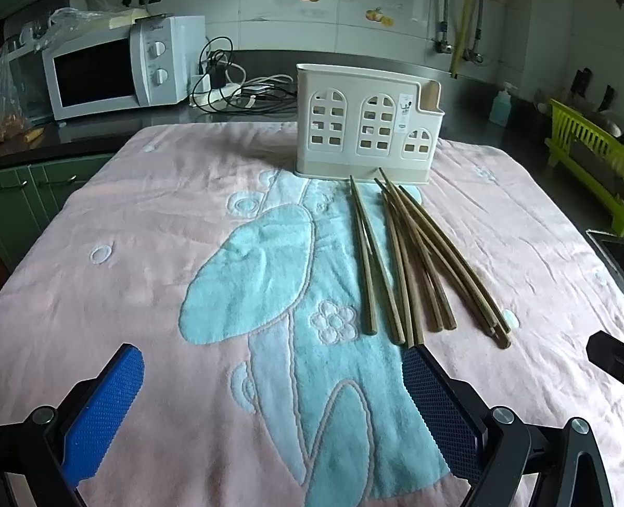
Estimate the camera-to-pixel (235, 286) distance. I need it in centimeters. 26.0 centimeters
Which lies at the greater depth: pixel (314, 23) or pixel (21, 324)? pixel (314, 23)
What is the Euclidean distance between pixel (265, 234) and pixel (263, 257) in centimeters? 3.2 centimeters
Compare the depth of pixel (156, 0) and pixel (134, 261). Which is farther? pixel (156, 0)
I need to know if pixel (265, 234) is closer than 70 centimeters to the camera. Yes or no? yes
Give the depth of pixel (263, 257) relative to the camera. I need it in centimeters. 28.9 centimeters
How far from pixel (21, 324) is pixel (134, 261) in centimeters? 13.1 centimeters
